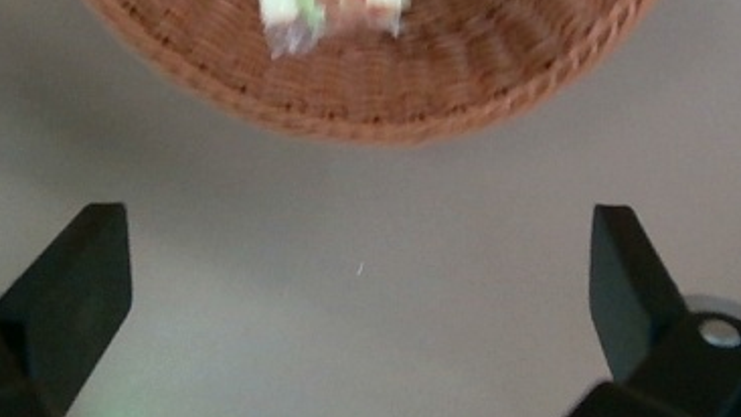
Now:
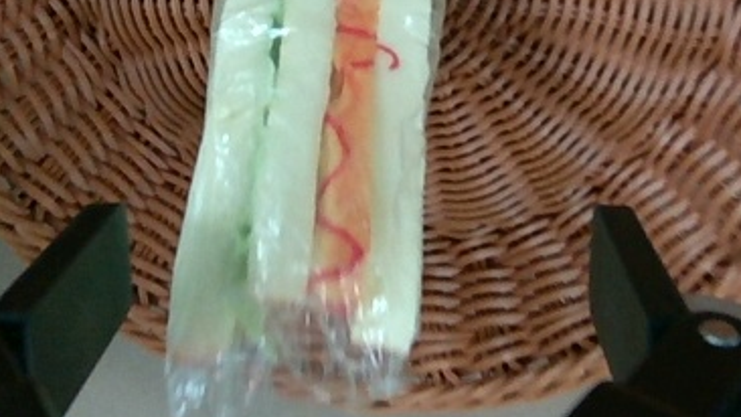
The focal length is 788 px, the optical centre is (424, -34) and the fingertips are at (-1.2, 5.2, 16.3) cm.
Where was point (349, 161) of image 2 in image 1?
out of view
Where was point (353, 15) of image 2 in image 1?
out of view
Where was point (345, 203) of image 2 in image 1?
out of view
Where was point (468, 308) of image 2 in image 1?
[475, 63]
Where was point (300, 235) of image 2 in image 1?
out of view
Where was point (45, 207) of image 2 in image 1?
[173, 42]
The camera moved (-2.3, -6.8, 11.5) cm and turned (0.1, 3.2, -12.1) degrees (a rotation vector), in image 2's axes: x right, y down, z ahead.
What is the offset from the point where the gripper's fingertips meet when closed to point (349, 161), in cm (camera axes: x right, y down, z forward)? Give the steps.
Match in image 1: out of view, so can't triangulate
Depth ≈ 16.7 cm
Right of the camera = (x - centre x) × depth / focal length = (349 - 424) × 16.7 / 788 = -1.6 cm
Down from the camera = (y - centre y) × depth / focal length = (161 - (-34)) × 16.7 / 788 = 4.1 cm
Offset = (right, down, depth) - fingertips = (-1.6, 4.1, 16.7) - (-1.2, 5.2, 16.3) = (-0.4, -1.1, 0.4) cm
Would the fingertips close on that exact spot? maybe
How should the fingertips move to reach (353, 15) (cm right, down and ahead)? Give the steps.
Match in image 1: out of view, so can't triangulate
Depth ≈ 18.1 cm
Right of the camera = (x - centre x) × depth / focal length = (353 - 424) × 18.1 / 788 = -1.6 cm
Down from the camera = (y - centre y) × depth / focal length = (15 - (-34)) × 18.1 / 788 = 1.1 cm
Offset = (right, down, depth) - fingertips = (-1.6, 1.1, 18.1) - (-1.2, 5.2, 16.3) = (-0.4, -4.1, 1.8) cm
Would the fingertips close on that exact spot? no
